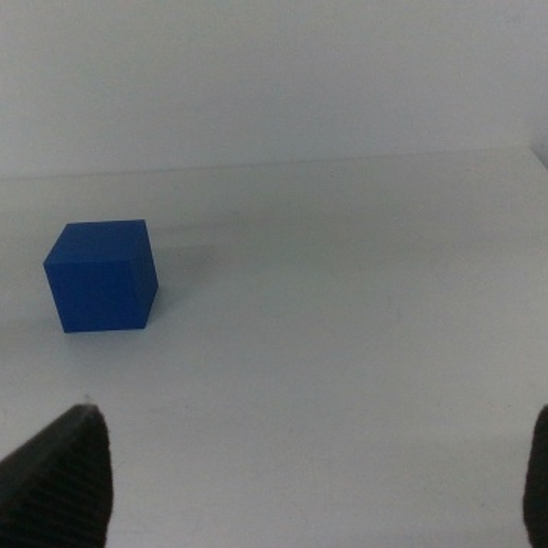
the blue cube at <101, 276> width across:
69 millimeters
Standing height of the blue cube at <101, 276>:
52 millimeters
